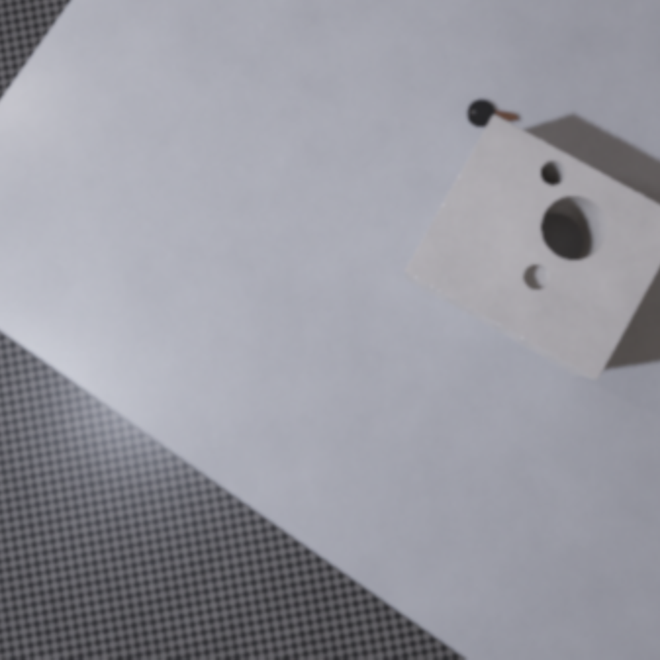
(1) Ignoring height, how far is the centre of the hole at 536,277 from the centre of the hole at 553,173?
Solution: 2.9 inches
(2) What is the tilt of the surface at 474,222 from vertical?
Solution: 90 deg
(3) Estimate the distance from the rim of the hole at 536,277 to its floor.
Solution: 0.4 inches
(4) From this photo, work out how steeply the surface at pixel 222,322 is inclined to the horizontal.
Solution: 0 deg
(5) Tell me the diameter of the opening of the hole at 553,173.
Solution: 0.7 inches
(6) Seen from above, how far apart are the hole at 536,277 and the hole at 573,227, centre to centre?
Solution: 1.7 inches
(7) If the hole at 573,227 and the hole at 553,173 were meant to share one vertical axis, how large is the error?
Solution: 1.6 inches
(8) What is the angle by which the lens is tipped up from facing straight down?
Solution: 7 deg
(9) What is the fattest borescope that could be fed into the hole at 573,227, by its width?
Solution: 1.8 inches
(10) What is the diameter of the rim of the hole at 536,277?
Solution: 0.7 inches
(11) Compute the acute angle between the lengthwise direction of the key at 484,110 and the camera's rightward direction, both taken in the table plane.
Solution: 10 deg
